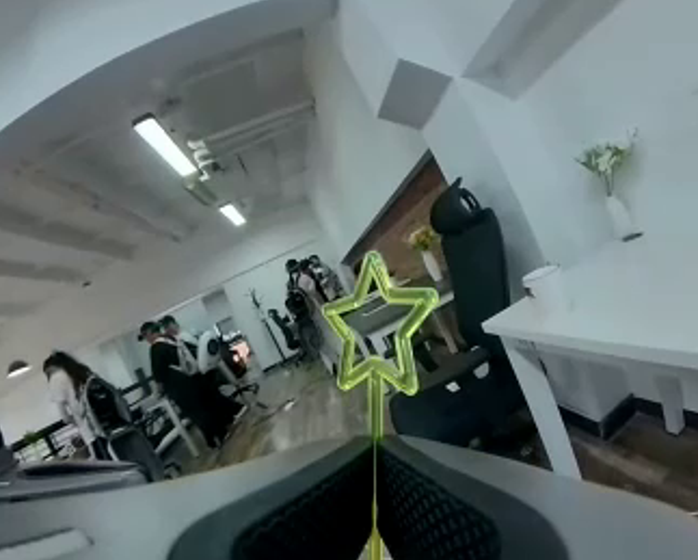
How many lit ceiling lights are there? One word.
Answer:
Two
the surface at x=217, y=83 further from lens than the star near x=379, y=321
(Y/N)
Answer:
Y.
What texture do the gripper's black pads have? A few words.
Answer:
A grid of small bumps
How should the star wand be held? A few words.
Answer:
Gently, by its thin stem
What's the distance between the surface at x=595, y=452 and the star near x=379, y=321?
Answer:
1.11 meters.
